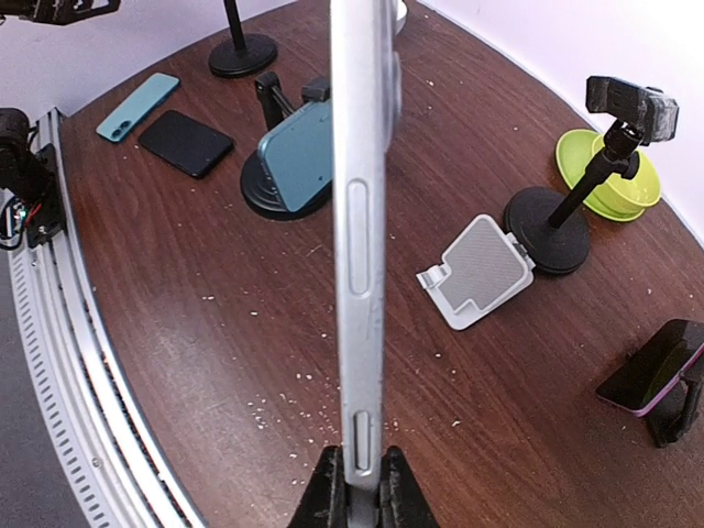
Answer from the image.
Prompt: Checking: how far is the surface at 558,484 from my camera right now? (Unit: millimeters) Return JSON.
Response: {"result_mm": 282}

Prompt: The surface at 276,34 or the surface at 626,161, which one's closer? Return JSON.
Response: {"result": "surface at 626,161"}

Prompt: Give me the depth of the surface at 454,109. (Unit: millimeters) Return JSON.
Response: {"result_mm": 474}

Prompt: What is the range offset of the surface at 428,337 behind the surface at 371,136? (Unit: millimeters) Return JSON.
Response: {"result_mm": 294}

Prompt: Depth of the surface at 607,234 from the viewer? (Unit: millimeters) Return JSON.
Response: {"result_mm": 397}

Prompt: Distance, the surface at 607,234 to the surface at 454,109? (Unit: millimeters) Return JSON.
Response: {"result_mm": 264}

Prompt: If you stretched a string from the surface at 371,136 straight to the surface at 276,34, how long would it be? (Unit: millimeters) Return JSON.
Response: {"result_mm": 640}

